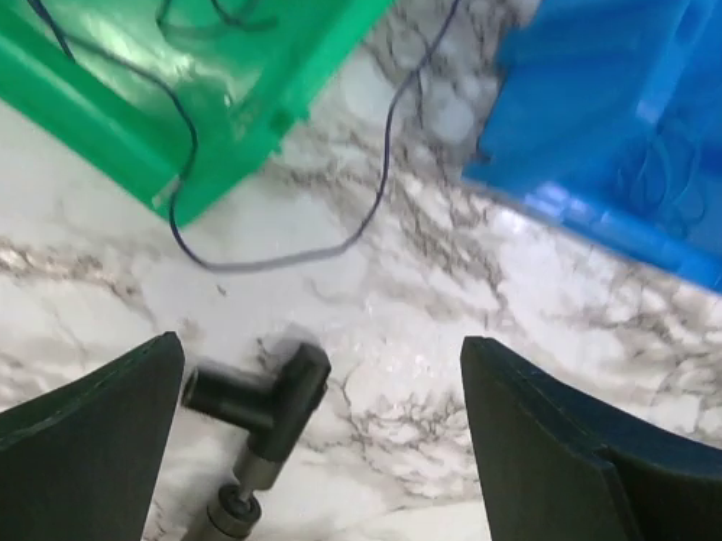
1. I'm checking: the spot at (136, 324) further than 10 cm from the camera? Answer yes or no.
yes
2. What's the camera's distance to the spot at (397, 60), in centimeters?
26.4 cm
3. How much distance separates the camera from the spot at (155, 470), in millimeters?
126 mm
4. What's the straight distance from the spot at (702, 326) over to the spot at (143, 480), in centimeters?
36.7 cm
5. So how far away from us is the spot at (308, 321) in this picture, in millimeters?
288 mm
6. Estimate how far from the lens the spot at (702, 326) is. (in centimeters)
36.9 cm
